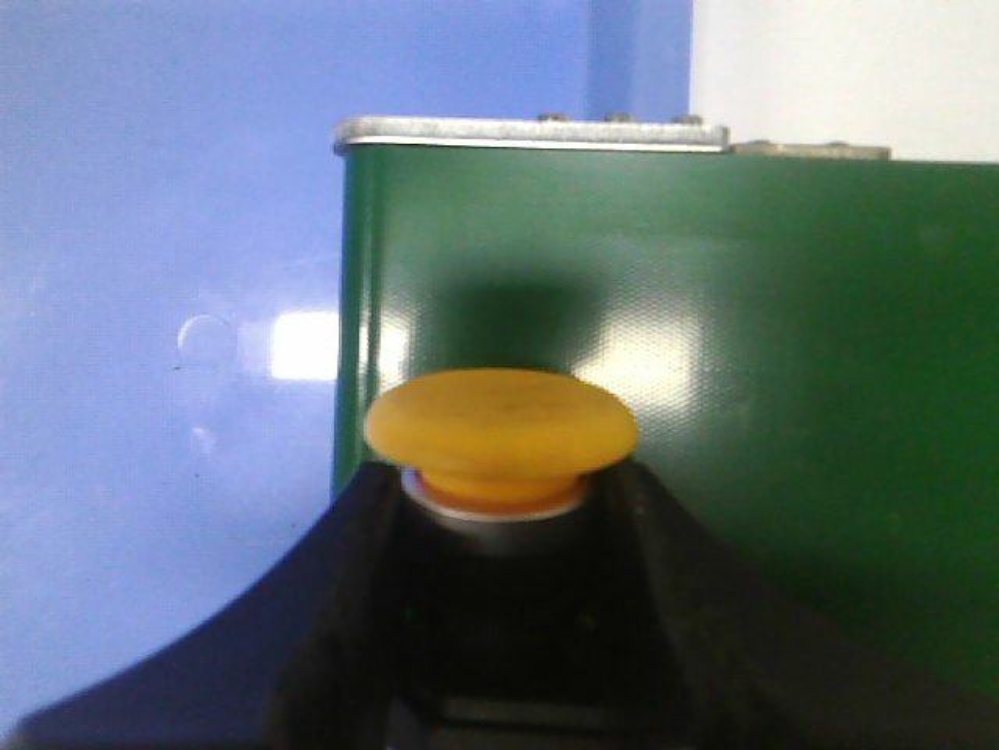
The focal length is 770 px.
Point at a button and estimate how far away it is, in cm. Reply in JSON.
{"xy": [500, 427], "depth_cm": 11.0}
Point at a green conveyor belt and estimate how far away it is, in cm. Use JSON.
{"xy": [750, 392], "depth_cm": 14.8}
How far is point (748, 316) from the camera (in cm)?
14.8
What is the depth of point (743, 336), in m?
0.148
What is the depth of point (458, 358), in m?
0.150
